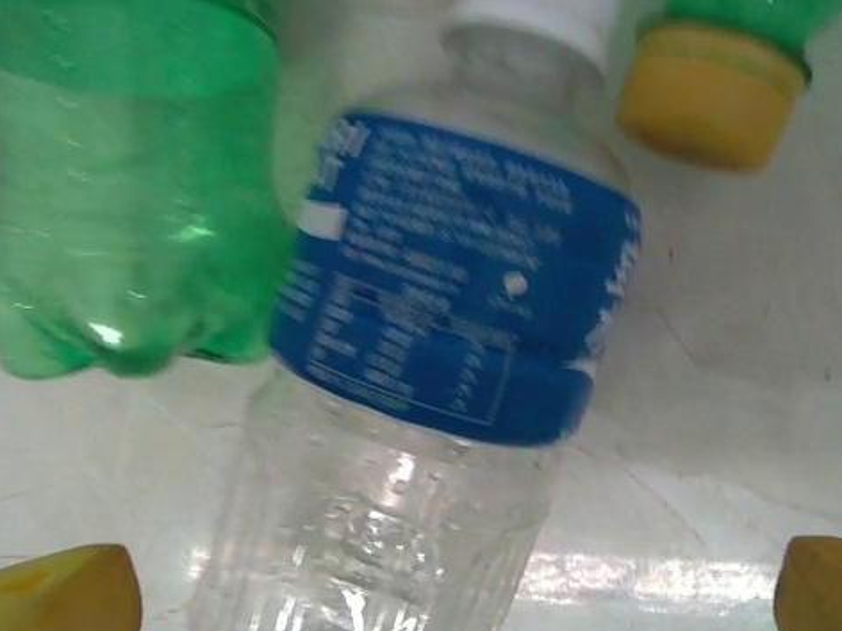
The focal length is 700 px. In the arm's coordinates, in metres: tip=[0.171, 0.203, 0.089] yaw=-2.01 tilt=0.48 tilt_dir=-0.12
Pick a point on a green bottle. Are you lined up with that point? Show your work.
Green bottle: pixel (115, 15)
Spot straight below the gripper: (479, 526)
Gap right in the image ≈ -0.063 m
Gap up in the image ≈ 0.089 m
Image right, in the arm's axes = (cos(yaw), sin(yaw)) = (cos(-2.01), sin(-2.01)) = (-0.425, -0.905)
Image up, in the arm's axes = (-sin(yaw), cos(yaw)) = (0.905, -0.425)
Move = gap right · image right + gap up · image up = -0.063 · (-0.425, -0.905) + 0.089 · (0.905, -0.425) = (0.107, 0.019) m
New position = tip + move = (0.171, 0.203) + (0.107, 0.019) = (0.278, 0.222) m
Length of the move = √(0.107² + 0.019²) = 0.109 m
Lined up (within 0.02 m)? 0.109 ≥ 0.02, so no
